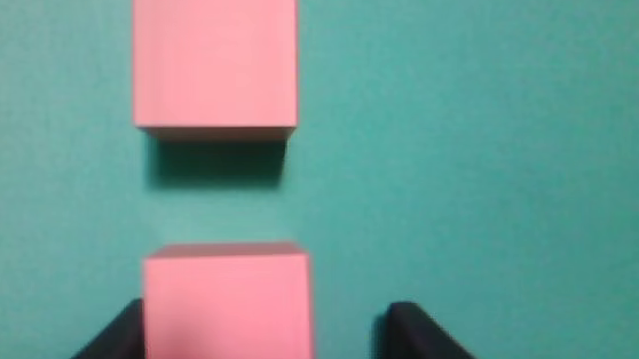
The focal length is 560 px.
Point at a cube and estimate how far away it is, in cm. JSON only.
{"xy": [228, 316], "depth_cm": 9.4}
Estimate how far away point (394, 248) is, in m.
0.130
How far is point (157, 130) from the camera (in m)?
0.105
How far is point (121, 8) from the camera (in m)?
0.127
